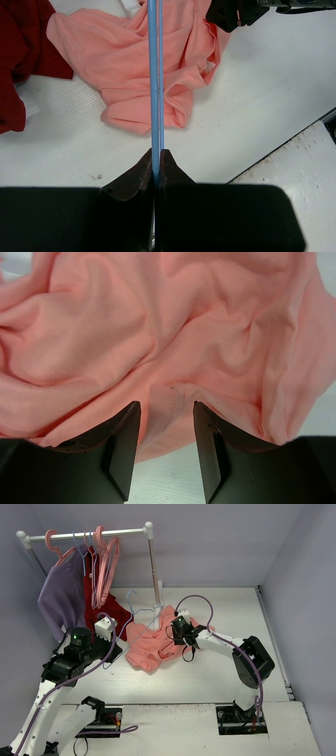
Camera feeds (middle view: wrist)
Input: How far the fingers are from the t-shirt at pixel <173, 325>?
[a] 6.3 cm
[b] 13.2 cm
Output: a
